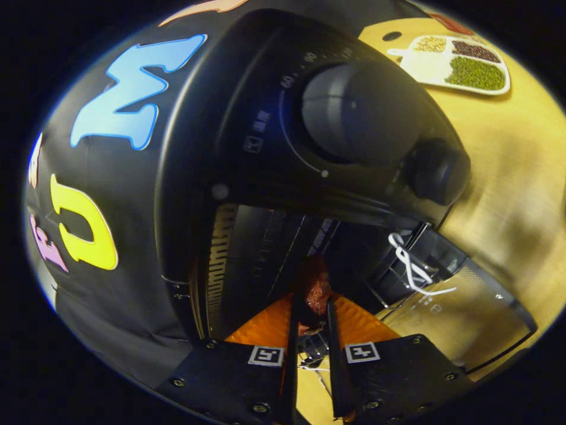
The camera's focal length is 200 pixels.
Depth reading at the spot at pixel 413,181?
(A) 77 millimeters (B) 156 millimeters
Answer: (A)
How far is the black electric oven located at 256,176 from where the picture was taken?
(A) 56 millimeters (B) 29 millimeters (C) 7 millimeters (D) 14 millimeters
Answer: (A)
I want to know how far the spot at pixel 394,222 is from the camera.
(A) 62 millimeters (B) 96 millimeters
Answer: (B)
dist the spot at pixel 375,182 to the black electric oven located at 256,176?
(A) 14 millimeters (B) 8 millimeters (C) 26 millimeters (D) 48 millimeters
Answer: (D)
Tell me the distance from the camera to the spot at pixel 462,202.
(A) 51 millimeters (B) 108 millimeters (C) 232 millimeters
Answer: (B)
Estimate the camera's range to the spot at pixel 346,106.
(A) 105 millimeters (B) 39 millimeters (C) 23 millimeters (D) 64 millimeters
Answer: (B)
